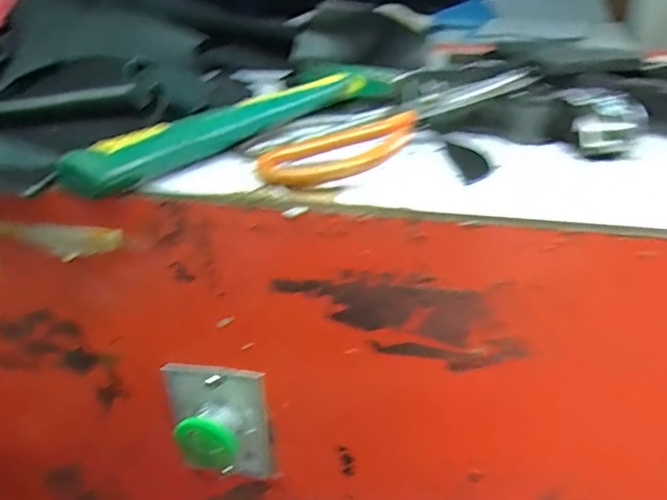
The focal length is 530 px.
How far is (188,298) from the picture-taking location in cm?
29.5

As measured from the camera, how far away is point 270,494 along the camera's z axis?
1.186 ft

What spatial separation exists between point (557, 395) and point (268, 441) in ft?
0.571

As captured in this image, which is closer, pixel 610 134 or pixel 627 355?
pixel 627 355

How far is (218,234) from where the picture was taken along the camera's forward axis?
0.272 m

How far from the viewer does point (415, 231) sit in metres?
0.249

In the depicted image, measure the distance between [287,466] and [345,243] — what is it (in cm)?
17.1

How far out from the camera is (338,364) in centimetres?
29.8

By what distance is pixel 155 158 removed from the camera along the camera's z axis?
279mm

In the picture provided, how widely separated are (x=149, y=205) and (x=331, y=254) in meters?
0.096

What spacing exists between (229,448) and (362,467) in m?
0.085

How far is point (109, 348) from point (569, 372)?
261 millimetres

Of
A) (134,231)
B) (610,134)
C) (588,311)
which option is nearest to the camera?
(588,311)

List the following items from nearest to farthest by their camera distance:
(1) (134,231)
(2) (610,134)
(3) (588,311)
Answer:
(3) (588,311)
(1) (134,231)
(2) (610,134)

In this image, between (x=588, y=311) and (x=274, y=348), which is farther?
(x=274, y=348)

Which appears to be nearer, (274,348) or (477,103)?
(274,348)

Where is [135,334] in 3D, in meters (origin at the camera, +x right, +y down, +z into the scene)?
(-0.117, 0.050, 0.316)

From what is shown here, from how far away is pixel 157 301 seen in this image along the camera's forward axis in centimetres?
30.0

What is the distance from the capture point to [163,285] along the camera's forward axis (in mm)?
293

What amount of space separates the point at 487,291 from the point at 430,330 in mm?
37

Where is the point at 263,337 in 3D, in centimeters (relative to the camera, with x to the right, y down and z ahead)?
(-3.9, 4.9, 29.9)

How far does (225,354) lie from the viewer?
0.308m

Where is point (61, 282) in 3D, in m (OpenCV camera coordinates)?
(-0.156, 0.019, 0.305)
